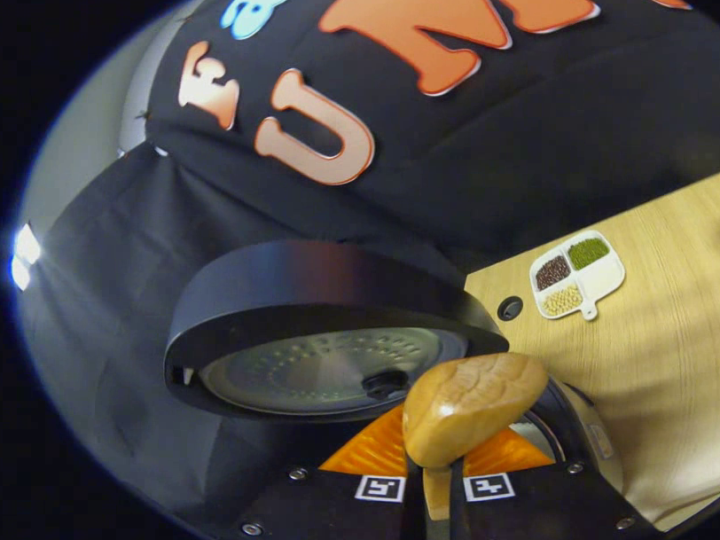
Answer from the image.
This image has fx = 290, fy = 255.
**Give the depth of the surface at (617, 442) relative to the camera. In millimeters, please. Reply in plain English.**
Around 153 mm.

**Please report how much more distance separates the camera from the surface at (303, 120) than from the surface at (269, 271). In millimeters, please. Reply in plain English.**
That's about 433 mm.

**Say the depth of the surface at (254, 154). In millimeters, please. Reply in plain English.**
That's 669 mm.

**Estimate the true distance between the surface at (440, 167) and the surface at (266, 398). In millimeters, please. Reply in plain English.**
Around 517 mm.

